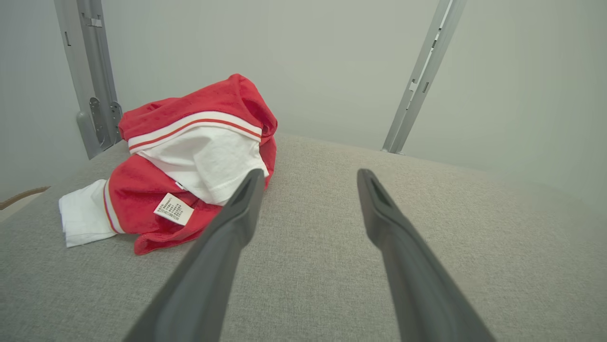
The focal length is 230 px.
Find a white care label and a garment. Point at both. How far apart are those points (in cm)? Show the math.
White care label: pixel (173, 209), depth ~ 22.6 cm
Garment: pixel (199, 136), depth ~ 22.7 cm
Difference across the image ~ 7.7 cm
Depth difference = 22.7 - 22.6 = 0.1 cm
Straight-line distance = sqrt(difference across the image**2 + depth difference**2) = sqrt(7.7**2 + 0.1**2) = 7.7 cm
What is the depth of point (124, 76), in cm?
74.2
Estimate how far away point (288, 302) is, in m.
0.208
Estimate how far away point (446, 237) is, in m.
0.306
